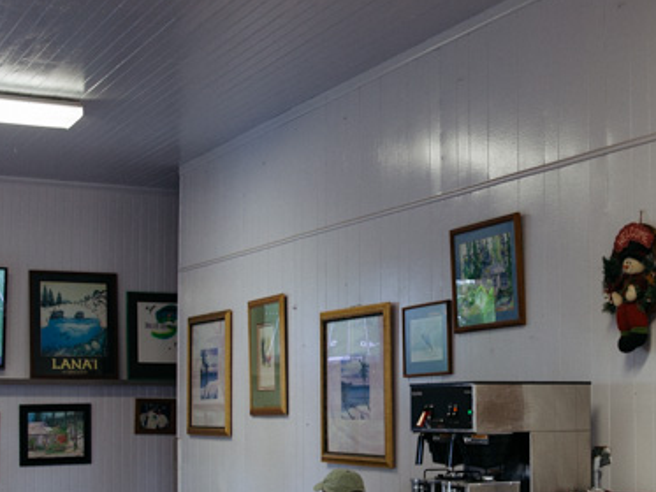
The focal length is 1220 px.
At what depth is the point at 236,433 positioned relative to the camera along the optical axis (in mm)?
8638

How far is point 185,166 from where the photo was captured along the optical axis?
973cm

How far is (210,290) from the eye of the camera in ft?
30.2

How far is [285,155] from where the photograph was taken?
315 inches

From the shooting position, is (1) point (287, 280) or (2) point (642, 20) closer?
(2) point (642, 20)

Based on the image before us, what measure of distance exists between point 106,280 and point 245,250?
2354mm

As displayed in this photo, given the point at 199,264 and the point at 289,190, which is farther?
the point at 199,264

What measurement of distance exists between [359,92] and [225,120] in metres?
1.46

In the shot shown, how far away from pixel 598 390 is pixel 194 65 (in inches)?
125

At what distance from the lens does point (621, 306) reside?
4629 millimetres

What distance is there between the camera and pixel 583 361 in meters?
5.02

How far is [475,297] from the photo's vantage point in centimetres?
580

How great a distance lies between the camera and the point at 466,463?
16.0ft

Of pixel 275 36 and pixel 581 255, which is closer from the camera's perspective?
pixel 581 255

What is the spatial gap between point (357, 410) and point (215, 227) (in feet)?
8.75

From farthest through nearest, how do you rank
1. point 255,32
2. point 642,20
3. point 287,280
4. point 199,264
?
point 199,264
point 287,280
point 255,32
point 642,20

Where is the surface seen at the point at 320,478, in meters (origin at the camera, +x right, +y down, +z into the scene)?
(-0.04, 1.39, 7.30)

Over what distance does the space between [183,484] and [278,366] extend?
6.68 feet

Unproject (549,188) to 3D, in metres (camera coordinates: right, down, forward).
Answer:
(0.96, -0.25, 5.31)

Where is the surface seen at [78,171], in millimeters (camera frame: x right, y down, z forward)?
(-1904, -560, 10083)

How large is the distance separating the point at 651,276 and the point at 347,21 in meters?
2.29

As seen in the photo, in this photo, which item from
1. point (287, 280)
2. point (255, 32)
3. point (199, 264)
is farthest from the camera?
point (199, 264)

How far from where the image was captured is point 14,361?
1019 centimetres
